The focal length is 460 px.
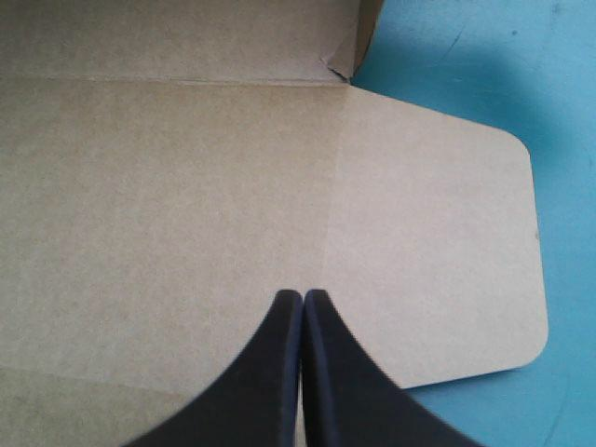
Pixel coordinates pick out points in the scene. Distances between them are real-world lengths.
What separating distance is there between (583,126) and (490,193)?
7.6cm

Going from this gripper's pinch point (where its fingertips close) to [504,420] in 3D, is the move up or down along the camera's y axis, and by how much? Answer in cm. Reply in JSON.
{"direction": "down", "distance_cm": 6.0}

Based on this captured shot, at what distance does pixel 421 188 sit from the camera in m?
0.245

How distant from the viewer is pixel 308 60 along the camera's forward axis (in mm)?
291

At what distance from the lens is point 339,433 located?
0.203 feet

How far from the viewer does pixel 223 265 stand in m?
0.230

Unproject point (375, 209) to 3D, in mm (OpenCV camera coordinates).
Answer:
(41, 4, 240)

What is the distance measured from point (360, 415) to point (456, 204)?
190 mm

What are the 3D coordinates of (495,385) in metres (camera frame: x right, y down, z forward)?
(0.087, 0.080, 0.202)

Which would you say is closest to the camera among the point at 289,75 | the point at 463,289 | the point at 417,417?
the point at 417,417

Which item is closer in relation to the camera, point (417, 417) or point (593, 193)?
point (417, 417)

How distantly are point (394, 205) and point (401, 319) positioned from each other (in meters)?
0.059

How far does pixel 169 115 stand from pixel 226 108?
0.115ft

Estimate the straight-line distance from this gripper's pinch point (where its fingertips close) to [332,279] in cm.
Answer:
10.3

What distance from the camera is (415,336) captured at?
0.210 m

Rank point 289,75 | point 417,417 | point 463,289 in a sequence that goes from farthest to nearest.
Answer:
1. point 289,75
2. point 463,289
3. point 417,417

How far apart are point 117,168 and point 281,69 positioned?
11.6cm

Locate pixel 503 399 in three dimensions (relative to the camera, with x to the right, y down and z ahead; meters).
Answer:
(0.089, 0.085, 0.199)

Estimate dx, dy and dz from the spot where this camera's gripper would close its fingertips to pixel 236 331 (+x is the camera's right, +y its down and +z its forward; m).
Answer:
(-0.030, 0.028, 0.093)

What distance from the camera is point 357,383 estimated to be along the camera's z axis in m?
0.077

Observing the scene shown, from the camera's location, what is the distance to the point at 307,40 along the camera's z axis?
29.3 centimetres

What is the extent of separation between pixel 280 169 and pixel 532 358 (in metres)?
0.151

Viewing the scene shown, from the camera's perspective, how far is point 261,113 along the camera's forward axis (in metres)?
0.275

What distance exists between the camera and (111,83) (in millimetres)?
292

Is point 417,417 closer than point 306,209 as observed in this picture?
Yes

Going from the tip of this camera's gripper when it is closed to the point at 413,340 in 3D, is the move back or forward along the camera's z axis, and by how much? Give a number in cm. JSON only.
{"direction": "forward", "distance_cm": 8.7}
